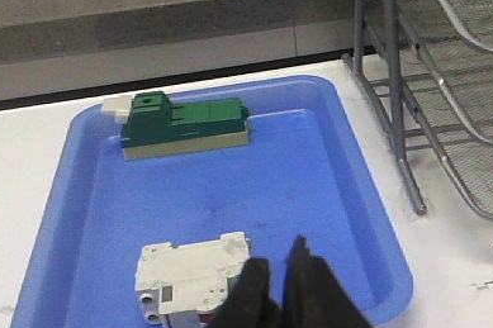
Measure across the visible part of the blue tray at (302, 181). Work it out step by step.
Real size ≈ 25.8 cm
Edge pixels: (33, 250), (376, 189)
Size in pixels = √((376 - 33)² + (250 - 189)²) = 348 px
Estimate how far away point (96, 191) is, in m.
0.554
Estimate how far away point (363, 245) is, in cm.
45.6
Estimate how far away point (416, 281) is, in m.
0.437
